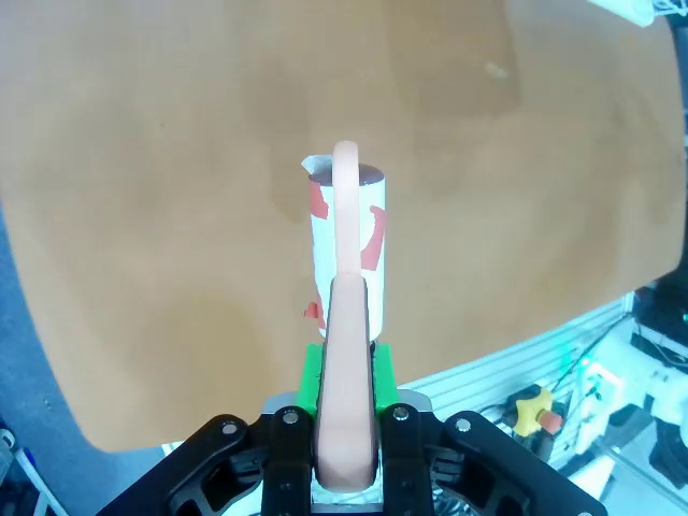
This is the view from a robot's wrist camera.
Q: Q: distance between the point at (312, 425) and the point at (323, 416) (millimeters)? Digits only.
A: 5
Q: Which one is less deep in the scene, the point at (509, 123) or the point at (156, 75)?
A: point at (156, 75)
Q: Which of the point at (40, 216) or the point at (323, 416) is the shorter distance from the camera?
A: point at (323, 416)
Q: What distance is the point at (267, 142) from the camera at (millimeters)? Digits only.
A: 361
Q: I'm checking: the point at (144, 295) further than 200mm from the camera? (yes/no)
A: yes
